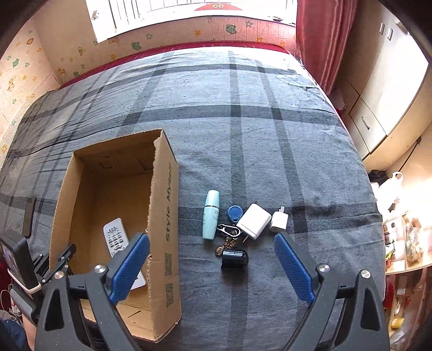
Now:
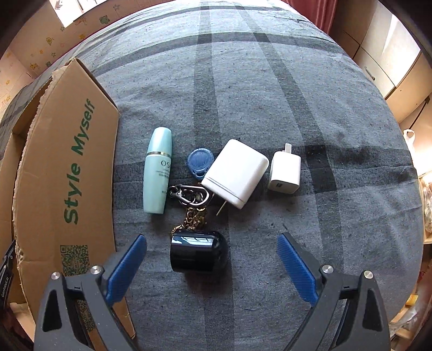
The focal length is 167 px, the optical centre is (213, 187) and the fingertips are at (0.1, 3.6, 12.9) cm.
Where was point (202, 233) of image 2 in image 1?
[236, 250]
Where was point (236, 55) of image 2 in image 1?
[258, 134]
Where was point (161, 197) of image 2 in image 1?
[213, 231]
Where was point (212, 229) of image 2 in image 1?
[240, 249]
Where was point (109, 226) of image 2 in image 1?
[177, 244]
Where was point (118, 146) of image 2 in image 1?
[180, 194]
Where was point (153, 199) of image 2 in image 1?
[210, 232]
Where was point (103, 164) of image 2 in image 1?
[175, 206]
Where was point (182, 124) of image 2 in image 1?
[224, 188]
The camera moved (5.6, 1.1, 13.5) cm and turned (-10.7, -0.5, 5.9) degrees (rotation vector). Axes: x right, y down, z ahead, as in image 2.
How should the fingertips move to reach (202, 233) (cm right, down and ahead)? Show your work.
In image 1: (236, 250)
Lens distortion: too large to triangulate
Estimated depth ≈ 12.5 cm
Right of the camera ≈ -0.8 cm
Down from the camera ≈ 3.6 cm
Offset = (right, down, depth) - fingertips = (-0.8, 3.6, 12.5) - (0.1, 3.6, 12.9) = (-0.9, 0.0, -0.4) cm
If I closed now, would that point be between the fingertips? yes
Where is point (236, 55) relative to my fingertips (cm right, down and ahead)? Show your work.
In image 1: (258, 134)
Lens distortion: too large to triangulate
Estimated depth ≈ 20.4 cm
Right of the camera ≈ 3.7 cm
Down from the camera ≈ -21.3 cm
Offset = (right, down, depth) - fingertips = (3.7, -21.3, 20.4) - (0.1, 3.6, 12.9) = (3.6, -24.9, 7.5) cm
If I closed now, would that point be between the fingertips? no
